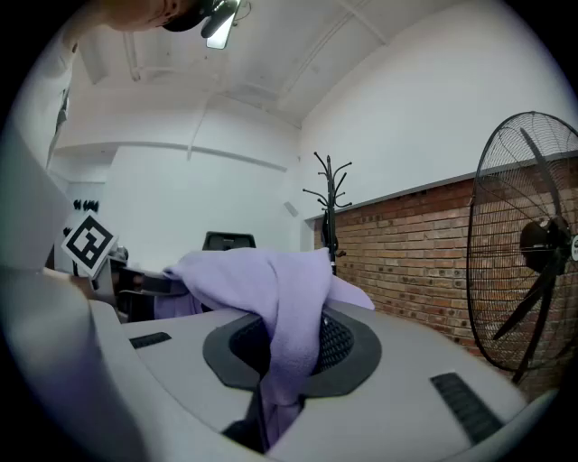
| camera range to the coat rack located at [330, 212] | 86.2 cm. |
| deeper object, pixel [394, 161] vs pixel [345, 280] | Pixel [345, 280]. |
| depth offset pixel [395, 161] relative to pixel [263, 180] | -90.3 cm. |
